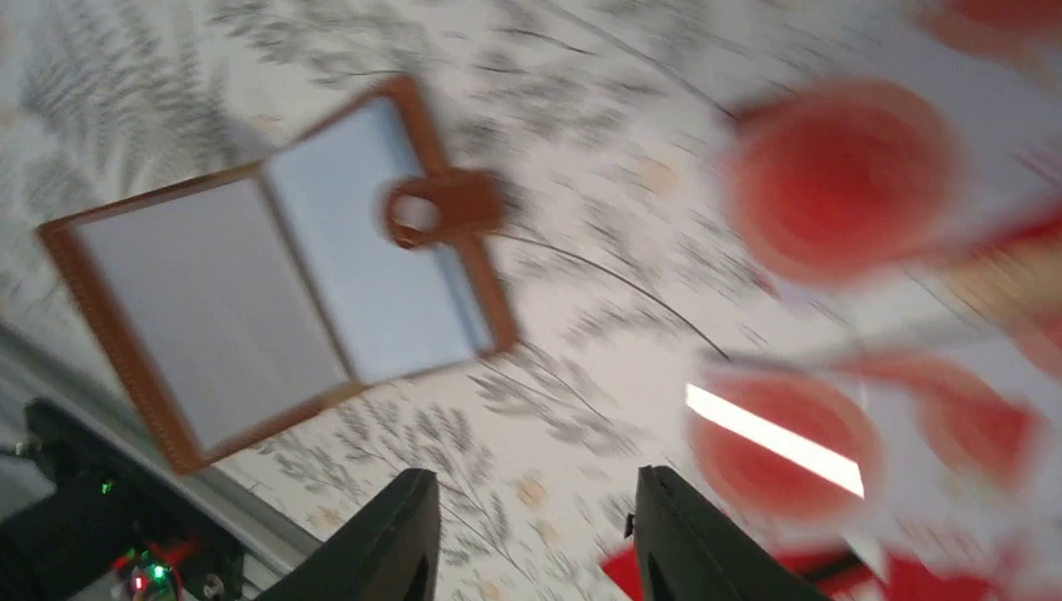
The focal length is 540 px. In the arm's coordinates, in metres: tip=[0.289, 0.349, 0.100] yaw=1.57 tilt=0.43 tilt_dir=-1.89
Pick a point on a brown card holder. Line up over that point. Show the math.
Brown card holder: at (458, 190)
Going straight down, the gripper lands at: (661, 328)
Offset right in the image ≈ -0.060 m
Offset up in the image ≈ 0.044 m
Image right, in the arm's axes = (cos(yaw), sin(yaw)) = (cos(1.57), sin(1.57)) = (0.001, 1.000)
Image up, in the arm's axes = (-sin(yaw), cos(yaw)) = (-1.000, 0.001)
Move = offset right × image right + offset up × image up = -0.060 × (0.001, 1.000) + 0.044 × (-1.000, 0.001) = (-0.044, -0.060) m
Goal = tip + move = (0.289, 0.349) + (-0.044, -0.060) = (0.245, 0.289) m
Length of the move = √((-0.044)² + (-0.060)²) = 0.074 m
Lined up before the move (within 0.02 m)? 0.074 ≥ 0.02, so no
